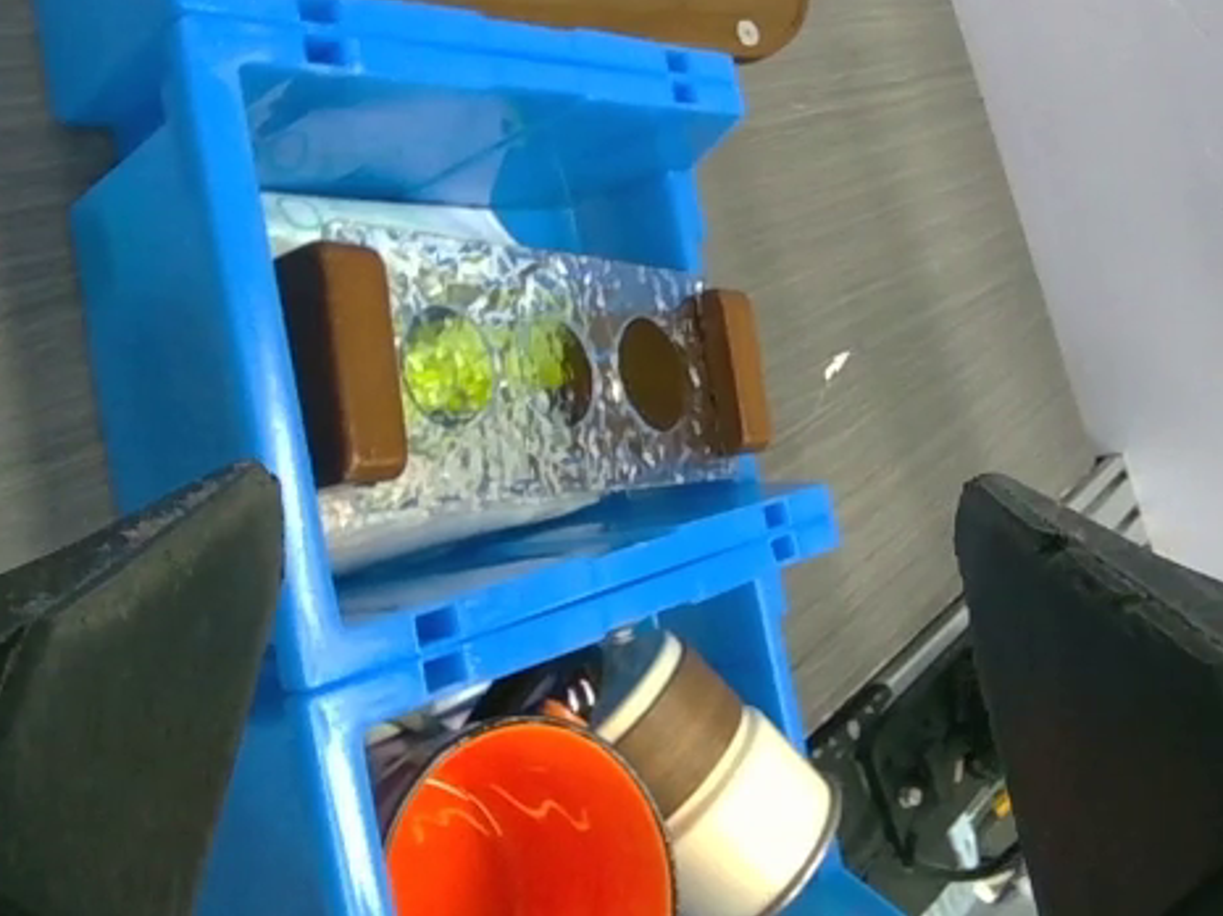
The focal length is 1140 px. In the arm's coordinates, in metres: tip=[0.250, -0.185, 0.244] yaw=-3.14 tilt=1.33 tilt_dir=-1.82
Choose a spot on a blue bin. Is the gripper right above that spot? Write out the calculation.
Blue bin: pixel (295, 901)
Where the gripper would land: (18, 620)
Error right in the picture ≈ 0.042 m
Error up in the picture ≈ -0.065 m
Picture right, in the arm's axes = (cos(yaw), sin(yaw)) = (cos(-3.14), sin(-3.14)) = (-1.000, -0.002)
Picture up, in the arm's axes = (-sin(yaw), cos(yaw)) = (0.002, -1.000)
Move = error right * picture right + error up * picture up = 0.042 * (-1.000, -0.002) + (-0.065) * (0.002, -1.000) = (-0.042, 0.065) m
Goal = tip + move = (0.250, -0.185) + (-0.042, 0.065) = (0.208, -0.120) m
Length of the move = sqrt((-0.042)^2 + 0.065^2) = 0.077 m
Lined up (within 0.02 m)? 0.077 >= 0.02, so no
